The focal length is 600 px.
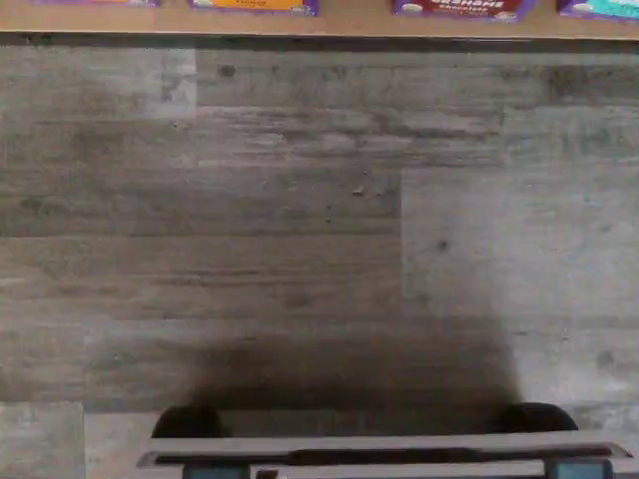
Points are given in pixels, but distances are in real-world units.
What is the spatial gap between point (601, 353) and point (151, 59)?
65.6cm

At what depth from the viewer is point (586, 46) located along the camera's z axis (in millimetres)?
741

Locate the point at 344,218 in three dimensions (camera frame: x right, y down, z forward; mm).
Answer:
(21, -40, 737)

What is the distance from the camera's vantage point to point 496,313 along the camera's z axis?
2.441 feet

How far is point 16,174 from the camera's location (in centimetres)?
72.6

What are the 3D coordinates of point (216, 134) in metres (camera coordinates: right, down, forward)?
(-0.136, -0.141, 0.731)

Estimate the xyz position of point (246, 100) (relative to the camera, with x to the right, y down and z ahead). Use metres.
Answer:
(-0.099, -0.182, 0.731)

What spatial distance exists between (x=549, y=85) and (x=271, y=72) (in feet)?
1.12

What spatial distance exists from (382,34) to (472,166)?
193mm

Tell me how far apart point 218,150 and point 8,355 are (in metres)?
0.35

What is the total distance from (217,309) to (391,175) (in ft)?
0.89

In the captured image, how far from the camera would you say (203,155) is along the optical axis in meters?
0.73

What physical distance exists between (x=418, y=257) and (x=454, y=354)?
128mm

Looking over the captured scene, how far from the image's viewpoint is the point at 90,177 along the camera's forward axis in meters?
0.73

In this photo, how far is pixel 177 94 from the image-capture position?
2.391ft

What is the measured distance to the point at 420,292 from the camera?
2.432 feet

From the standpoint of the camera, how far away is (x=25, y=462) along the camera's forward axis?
734 millimetres

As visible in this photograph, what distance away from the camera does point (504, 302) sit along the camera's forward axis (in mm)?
744
